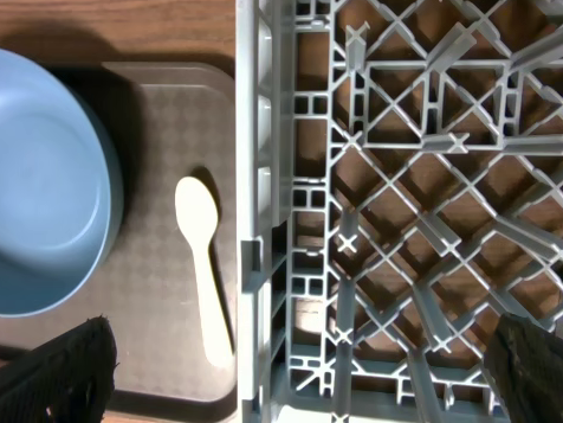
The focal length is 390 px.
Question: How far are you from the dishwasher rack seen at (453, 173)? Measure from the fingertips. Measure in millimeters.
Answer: 207 mm

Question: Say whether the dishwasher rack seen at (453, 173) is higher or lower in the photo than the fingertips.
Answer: higher

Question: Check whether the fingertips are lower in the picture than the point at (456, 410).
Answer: no

